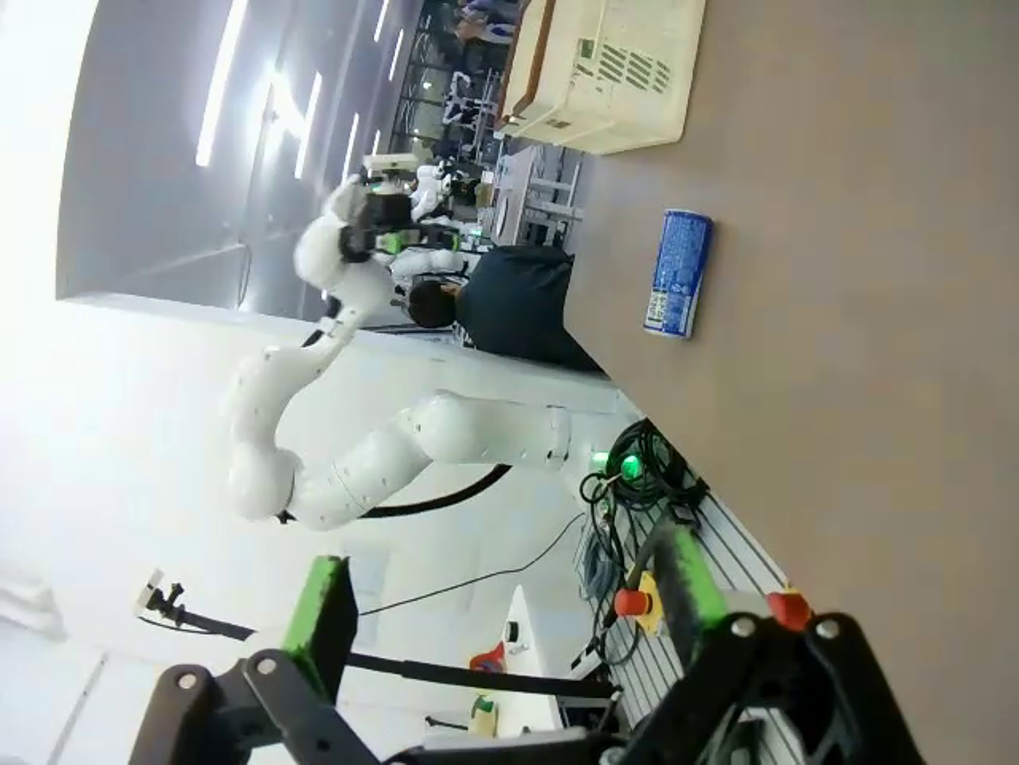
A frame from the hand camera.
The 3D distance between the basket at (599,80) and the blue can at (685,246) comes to 24.9 centimeters.
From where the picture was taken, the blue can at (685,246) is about 56.1 centimeters away.
